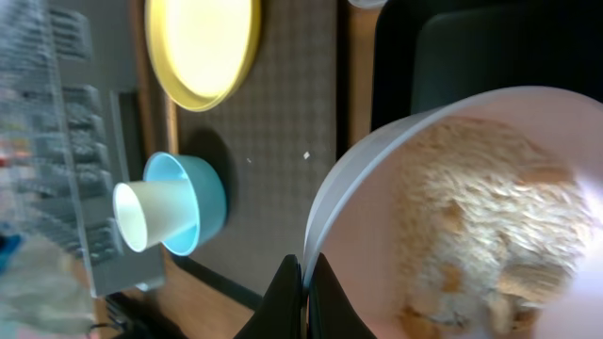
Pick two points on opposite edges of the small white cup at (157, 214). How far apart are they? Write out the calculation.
Physical size ≈ 6.5 cm
Endpoints: (147, 182), (166, 239)
Size in the image = √((166 - 147)² + (239 - 182)²) = 60 px
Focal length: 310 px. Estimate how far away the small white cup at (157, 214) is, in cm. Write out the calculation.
Depth = focal length × physical size / size in the image = 310 × 6.5 / 60 = 33.6 cm
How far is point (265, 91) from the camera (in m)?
0.29
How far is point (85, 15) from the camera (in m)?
0.41
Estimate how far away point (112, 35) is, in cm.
43.2
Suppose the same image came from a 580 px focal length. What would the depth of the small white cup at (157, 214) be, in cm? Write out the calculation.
Depth = focal length × physical size / size in the image = 580 × 6.5 / 60 = 62.8 cm
